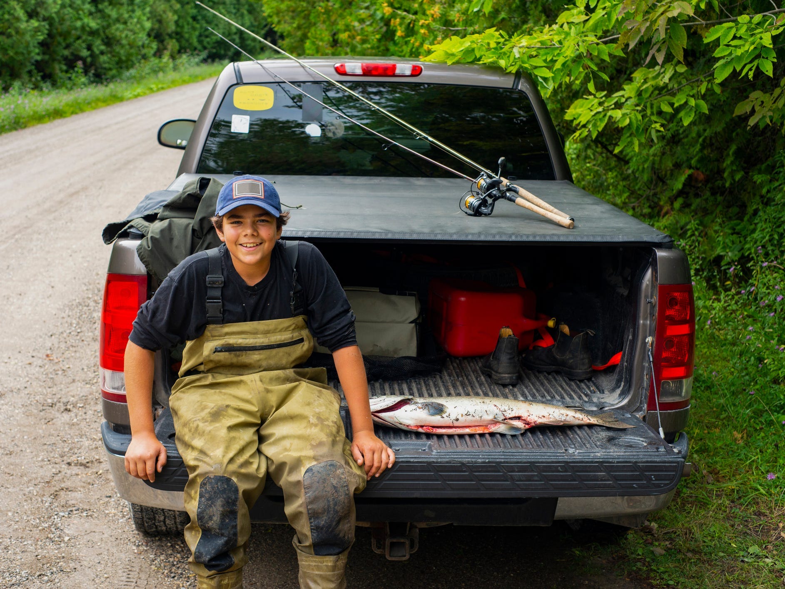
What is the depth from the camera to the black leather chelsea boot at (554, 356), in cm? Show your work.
Edges: (522, 358), (591, 359)
Physical size across the view ≈ 28.9 cm
Apparent size = sqrt((591 - 522)^2 + (359 - 358)^2) = 69 px
Focal length ≈ 760 px
Depth = focal length * physical size / apparent size = 760 * 28.9 / 69 = 318.3 cm
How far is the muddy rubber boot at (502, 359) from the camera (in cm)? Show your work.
Edges: (503, 326), (503, 384)
Physical size across the view ≈ 23.9 cm
Apparent size = 384 - 326 = 58 px
Depth = focal length * physical size / apparent size = 760 * 23.9 / 58 = 313.2 cm
